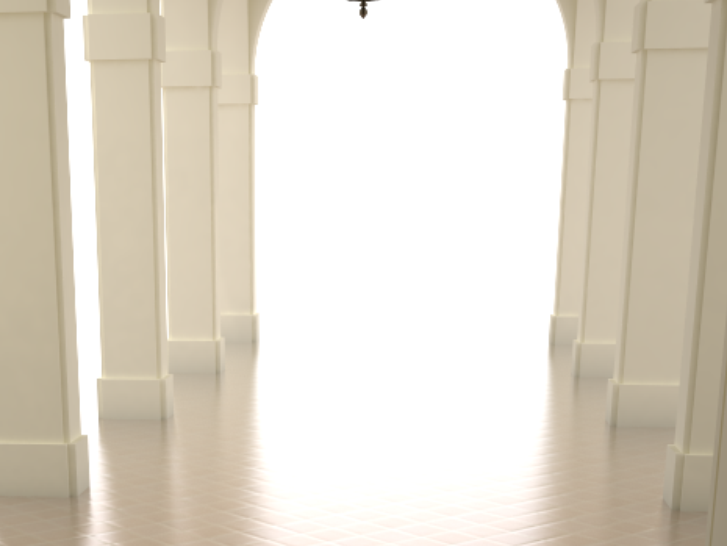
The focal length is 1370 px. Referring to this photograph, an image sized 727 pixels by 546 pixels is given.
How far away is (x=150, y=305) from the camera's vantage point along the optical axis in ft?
47.4

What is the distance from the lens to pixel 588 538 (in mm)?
9513

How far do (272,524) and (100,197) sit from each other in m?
5.64

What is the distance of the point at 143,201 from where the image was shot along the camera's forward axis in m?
14.4

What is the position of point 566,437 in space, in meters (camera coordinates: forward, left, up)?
(13.58, -1.99, -1.59)

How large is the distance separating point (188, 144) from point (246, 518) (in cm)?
897

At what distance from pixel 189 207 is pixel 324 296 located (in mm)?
13619

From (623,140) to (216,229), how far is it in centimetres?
516

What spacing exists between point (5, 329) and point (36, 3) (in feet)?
7.68

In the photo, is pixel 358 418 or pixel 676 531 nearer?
pixel 676 531

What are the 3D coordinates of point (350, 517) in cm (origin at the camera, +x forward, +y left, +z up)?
(1009, 8, -177)

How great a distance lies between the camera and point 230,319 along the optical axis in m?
22.1

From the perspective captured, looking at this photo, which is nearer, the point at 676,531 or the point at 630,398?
the point at 676,531

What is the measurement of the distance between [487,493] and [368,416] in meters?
3.91

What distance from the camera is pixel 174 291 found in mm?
18301

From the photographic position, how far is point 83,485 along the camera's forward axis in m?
10.9

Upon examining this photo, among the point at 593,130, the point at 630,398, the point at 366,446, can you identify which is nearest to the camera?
the point at 366,446

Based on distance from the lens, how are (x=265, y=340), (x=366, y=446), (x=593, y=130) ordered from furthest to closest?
(x=265, y=340) > (x=593, y=130) > (x=366, y=446)

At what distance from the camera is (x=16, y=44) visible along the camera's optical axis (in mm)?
10504

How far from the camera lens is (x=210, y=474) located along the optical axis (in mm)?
11598

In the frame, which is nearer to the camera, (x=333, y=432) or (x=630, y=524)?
(x=630, y=524)

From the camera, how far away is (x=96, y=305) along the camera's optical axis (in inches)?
1148

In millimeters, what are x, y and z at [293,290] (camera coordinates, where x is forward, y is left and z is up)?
(33674, 1683, -412)
